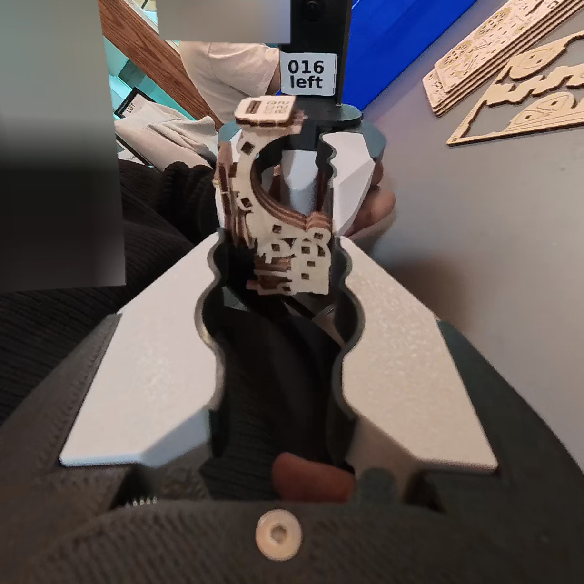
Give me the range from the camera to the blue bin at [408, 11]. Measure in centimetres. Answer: around 44.6 cm
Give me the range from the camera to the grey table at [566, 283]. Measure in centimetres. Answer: around 16.2 cm
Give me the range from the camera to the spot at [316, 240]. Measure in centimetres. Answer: around 14.4 cm
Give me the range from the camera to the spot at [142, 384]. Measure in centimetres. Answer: around 7.5 cm
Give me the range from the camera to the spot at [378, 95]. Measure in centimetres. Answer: around 51.1 cm
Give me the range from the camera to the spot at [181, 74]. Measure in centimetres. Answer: around 173.1 cm
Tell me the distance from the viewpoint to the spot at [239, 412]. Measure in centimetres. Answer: around 22.6 cm
